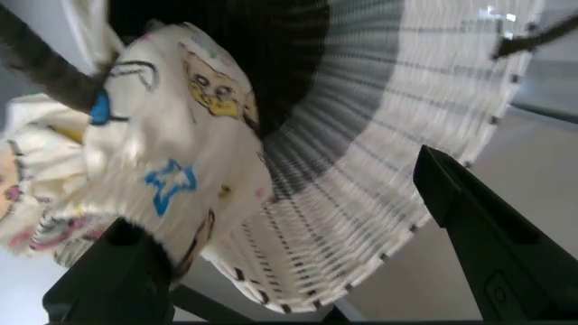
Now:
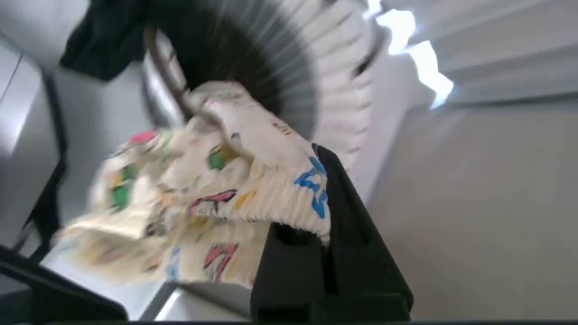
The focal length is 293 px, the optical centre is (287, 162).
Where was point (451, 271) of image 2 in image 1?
[452, 311]
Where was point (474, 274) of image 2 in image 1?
out of view
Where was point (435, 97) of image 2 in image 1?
hidden
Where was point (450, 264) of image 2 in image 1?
[453, 304]
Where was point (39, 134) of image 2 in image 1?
out of view
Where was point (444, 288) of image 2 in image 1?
out of view
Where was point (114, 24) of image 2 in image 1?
out of view
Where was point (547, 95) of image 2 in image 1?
out of view
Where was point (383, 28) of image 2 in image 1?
out of view
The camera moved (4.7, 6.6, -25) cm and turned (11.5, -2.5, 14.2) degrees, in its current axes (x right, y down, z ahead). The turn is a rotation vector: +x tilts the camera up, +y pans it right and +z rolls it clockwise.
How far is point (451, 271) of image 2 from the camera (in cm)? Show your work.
In image 1: (452, 311)
Lens distortion: small
Without the rotation = (452, 311) rotated by (-11.5, 2.5, -14.2) degrees = (536, 343)
Disparity in x = 536 − 451 = 85 px
Pixels from centre = 536 − 287 = 249 px
Depth = (focal length × move right − pixels from centre × move ahead) ÷ disparity = (293 × 4.7 − 249 × (-25)) ÷ 85 = (1377.1 − (-6225)) ÷ 85 = 7602.1 ÷ 85 = 89.4 cm
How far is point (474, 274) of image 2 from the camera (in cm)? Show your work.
In image 1: out of view, so can't triangulate
Estimated depth ≈ 83.9 cm
